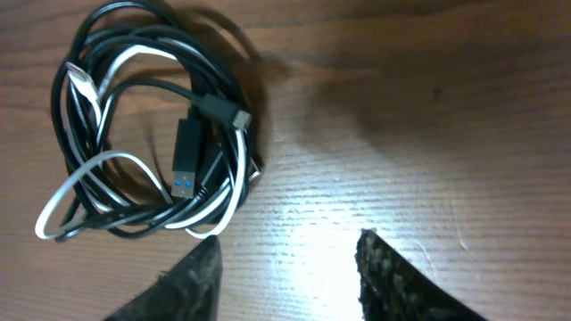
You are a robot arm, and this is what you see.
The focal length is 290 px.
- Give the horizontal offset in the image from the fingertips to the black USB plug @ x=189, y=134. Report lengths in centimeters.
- Left by 4.6 cm
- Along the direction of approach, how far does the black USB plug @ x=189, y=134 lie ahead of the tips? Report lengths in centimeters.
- 6.4 cm
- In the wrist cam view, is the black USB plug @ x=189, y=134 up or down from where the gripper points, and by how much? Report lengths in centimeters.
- Up by 2.3 cm
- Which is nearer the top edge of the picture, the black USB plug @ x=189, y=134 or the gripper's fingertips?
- The black USB plug @ x=189, y=134
